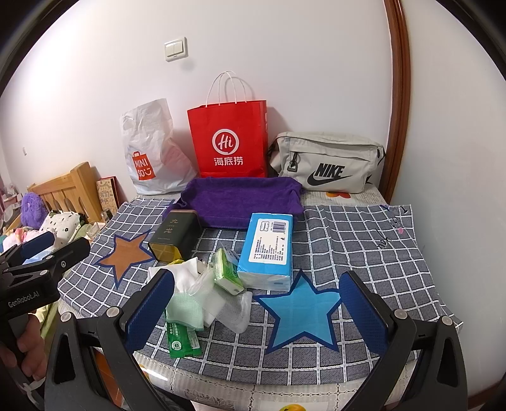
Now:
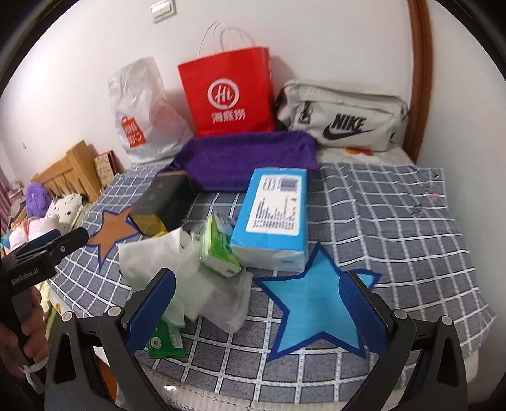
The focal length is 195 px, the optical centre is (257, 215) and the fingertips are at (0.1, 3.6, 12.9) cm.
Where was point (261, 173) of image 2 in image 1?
[258, 217]
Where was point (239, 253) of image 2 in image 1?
[244, 277]
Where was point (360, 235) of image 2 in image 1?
[332, 264]
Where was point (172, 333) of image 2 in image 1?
[190, 336]
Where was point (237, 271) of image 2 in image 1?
[241, 290]
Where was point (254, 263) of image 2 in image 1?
[253, 285]
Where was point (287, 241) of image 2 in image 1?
[278, 268]
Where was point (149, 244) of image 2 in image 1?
[173, 269]
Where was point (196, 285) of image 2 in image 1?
[211, 300]
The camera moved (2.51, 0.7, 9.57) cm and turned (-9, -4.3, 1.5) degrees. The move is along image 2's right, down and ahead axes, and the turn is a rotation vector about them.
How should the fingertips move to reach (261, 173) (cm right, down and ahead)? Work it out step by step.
Match in image 1: (258, 217)
Lens distortion: small
Without the rotation = (258, 217) rotated by (9, 4.3, -1.5) degrees = (272, 186)
Parallax in y = 186 - 173 = 13 px
Pixels from centre = 186 - 215 = -29 px
Depth = (focal length * move down - pixels from centre * move ahead) / parallax = (195 * 0.7 - (-29) * 9.57) / 13 = (136.5 - (-277.53)) / 13 = 414.03 / 13 = 31.8 cm
Right of the camera = (x - centre x) * depth / focal length = (261 - 257) * 31.8 / 195 = 0.7 cm
Down from the camera = (y - centre y) * depth / focal length = (173 - 215) * 31.8 / 195 = -6.8 cm
From the fingertips = (right, down, depth) - fingertips = (0.7, -6.8, 31.8) - (0.1, 3.6, 12.9) = (0.6, -10.4, 18.9) cm
If I closed now, would that point be between the fingertips? no
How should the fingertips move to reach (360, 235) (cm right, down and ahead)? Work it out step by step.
Match in image 1: (332, 264)
Lens distortion: too large to triangulate
Depth by eye: about 26.0 cm
Right of the camera: about 15.4 cm
Down from the camera: about 3.0 cm
From the fingertips = (right, down, depth) - fingertips = (15.4, 3.0, 26.0) - (0.1, 3.6, 12.9) = (15.3, -0.6, 13.1) cm
If I closed now, would that point be between the fingertips? no
